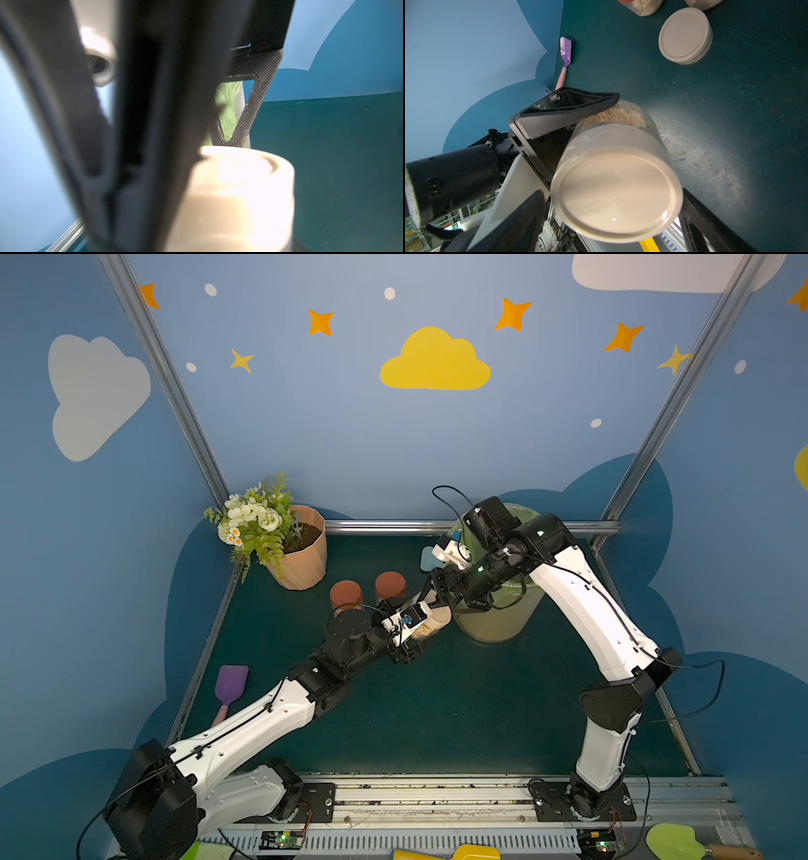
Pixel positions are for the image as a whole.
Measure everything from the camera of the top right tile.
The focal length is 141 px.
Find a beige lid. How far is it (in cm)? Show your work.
Pixel: (617, 193)
Opposite edges: (553, 207), (668, 154)
Size in pixels = √((668 − 553)² + (207 − 154)²) = 127 px
Actual size ≈ 7.7 cm
Depth = focal length × actual size / size in pixels = 141 × 7.7 / 127 = 8.5 cm
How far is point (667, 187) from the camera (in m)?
0.080
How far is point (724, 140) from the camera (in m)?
0.290
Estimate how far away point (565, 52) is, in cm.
54.9
